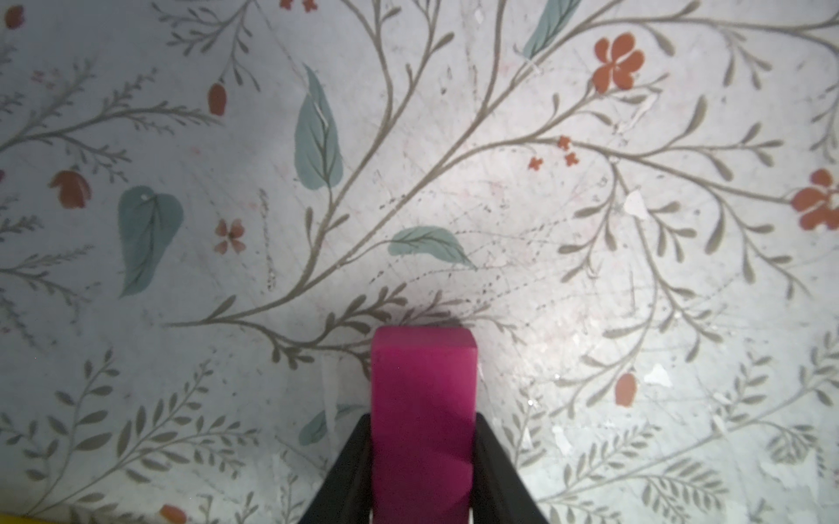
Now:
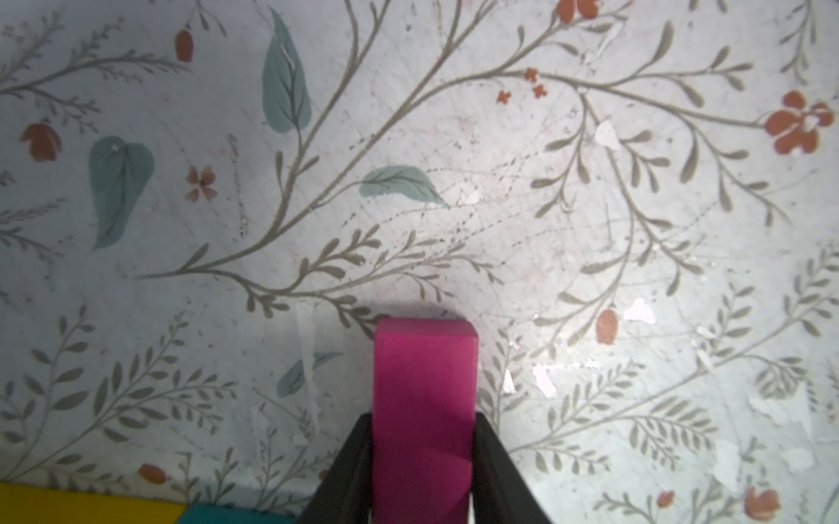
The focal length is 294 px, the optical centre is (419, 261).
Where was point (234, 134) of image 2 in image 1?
[264, 189]
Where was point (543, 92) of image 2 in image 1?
[574, 160]
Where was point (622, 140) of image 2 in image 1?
[650, 210]
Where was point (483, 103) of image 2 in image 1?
[514, 169]
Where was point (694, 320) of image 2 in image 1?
[711, 386]
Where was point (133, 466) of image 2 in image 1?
[155, 506]
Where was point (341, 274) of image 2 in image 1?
[367, 330]
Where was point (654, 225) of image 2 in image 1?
[677, 294]
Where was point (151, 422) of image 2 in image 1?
[174, 465]
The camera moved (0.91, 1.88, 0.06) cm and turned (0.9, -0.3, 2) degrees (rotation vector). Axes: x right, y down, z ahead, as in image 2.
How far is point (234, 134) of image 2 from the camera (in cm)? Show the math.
In image 1: (264, 189)
Lens distortion: small
Without the rotation = (264, 189) rotated by (-0.9, 0.3, -2) degrees = (264, 199)
Disparity in y = 199 - 134 = 65 px
Pixels from centre = 199 - 261 = -62 px
Depth = (focal length * move down - pixels from centre * move ahead) / disparity = (294 * 1.88 - (-62) * 0.06) / 65 = (552.72 - (-3.72)) / 65 = 556.44 / 65 = 8.6 cm
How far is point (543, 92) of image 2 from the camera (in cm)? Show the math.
In image 1: (574, 160)
Lens distortion: small, but non-square pixels can throw off triangulation
Depth by eye ≈ 8.8 cm
